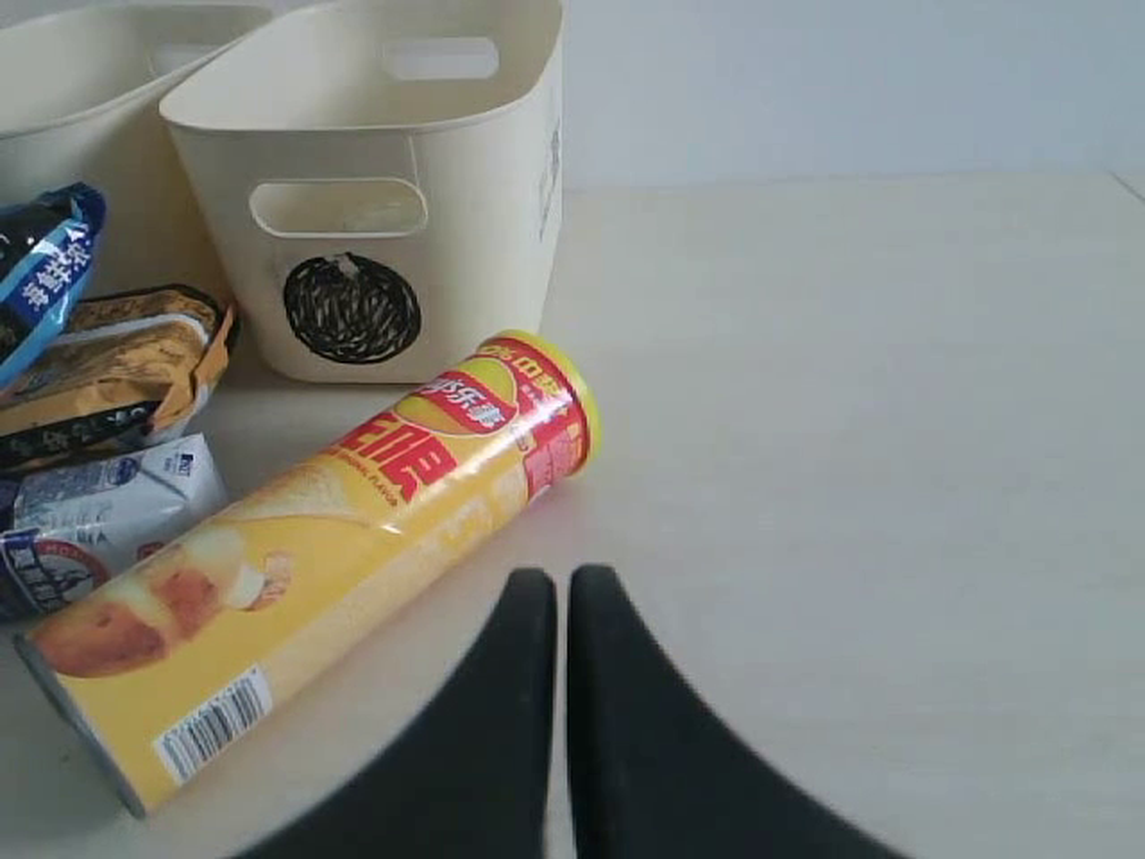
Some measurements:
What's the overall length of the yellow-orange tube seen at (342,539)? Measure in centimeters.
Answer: 20.7 cm
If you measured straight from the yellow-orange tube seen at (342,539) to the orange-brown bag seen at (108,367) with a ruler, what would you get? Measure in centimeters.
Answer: 14.5 cm
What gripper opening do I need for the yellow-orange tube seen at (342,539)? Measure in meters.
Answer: 0.061 m
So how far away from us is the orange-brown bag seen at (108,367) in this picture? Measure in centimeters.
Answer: 36.3 cm
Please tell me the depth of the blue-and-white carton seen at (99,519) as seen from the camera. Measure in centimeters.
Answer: 32.7 cm
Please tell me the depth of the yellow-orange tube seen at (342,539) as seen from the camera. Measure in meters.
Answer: 0.294 m
